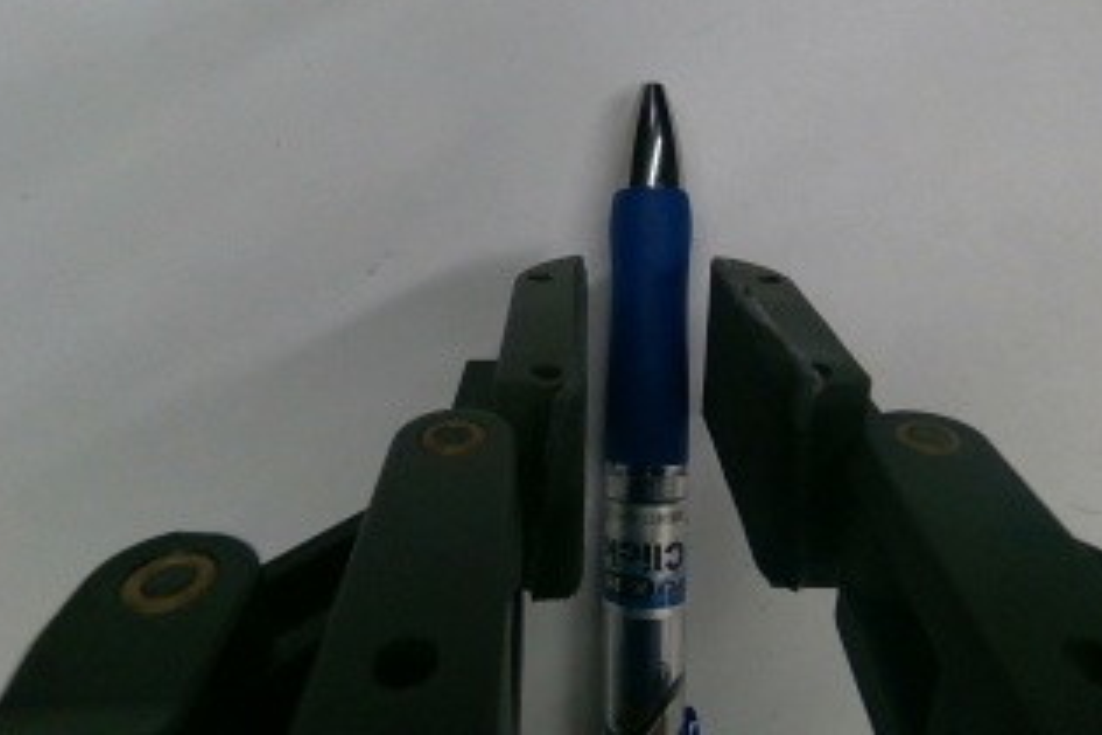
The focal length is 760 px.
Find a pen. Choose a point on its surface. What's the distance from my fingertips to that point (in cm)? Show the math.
Where the fingertips would meet: at (663, 328), depth ≈ 11.2 cm
Pen: at (641, 586), depth ≈ 9.3 cm
Forward = object depth - fingertip depth = 9.3 - 11.2 = -1.9 cm
Right of the fingertips ≈ -0.4 cm
Down from the fingertips ≈ 3.1 cm
Total distance = sqrt(forward^2 + right^2 + down^2) = sqrt((-1.9)^2 + (-0.4)^2 + 3.1^2) = 3.7 cm
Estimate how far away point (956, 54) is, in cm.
12.4
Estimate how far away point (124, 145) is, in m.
0.104
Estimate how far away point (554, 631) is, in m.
0.111
